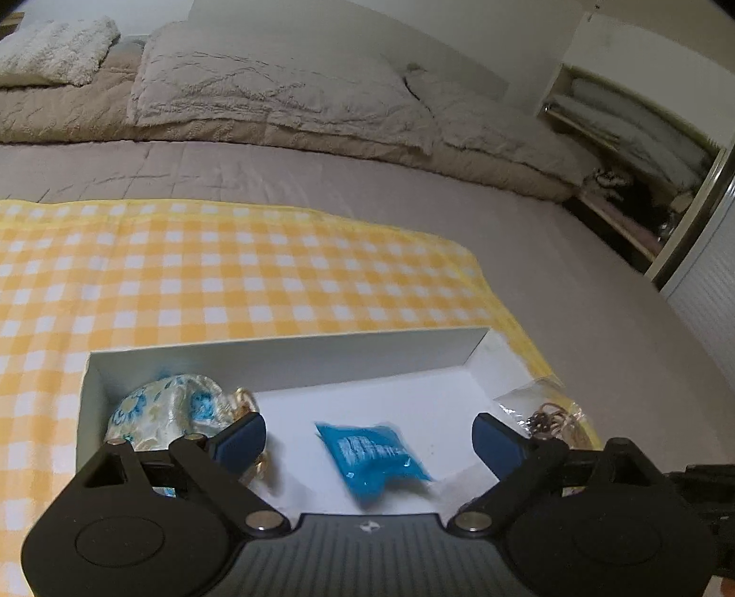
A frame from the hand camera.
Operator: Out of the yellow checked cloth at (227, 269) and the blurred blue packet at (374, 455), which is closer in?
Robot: the blurred blue packet
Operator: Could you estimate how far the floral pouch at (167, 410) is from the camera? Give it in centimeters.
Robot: about 15 cm
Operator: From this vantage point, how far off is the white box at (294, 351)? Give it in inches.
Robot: about 9 in
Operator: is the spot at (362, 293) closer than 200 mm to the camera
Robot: nope
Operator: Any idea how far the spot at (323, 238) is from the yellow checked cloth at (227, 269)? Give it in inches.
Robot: about 5 in
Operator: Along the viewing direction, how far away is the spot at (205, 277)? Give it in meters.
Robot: about 0.30 m
